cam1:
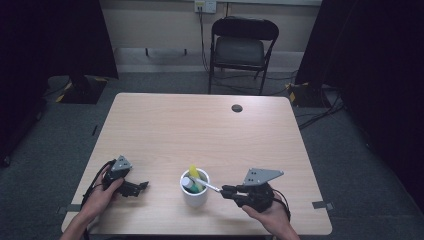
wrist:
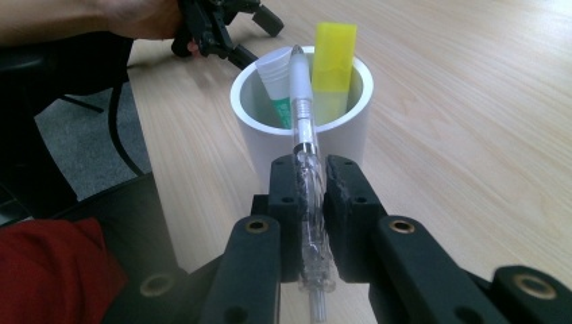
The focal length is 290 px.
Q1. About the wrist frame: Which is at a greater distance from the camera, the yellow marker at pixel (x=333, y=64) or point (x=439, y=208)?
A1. point (x=439, y=208)

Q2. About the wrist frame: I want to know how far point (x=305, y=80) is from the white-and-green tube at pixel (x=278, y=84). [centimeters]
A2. approx. 2.8 cm

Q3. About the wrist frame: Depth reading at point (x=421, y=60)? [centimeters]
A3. approx. 33.5 cm

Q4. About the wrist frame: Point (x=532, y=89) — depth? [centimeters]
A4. approx. 28.2 cm

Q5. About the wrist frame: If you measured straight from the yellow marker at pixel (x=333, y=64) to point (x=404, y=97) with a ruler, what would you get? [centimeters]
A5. approx. 15.3 cm

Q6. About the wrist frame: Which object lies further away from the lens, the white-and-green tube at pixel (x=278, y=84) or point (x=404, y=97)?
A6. point (x=404, y=97)

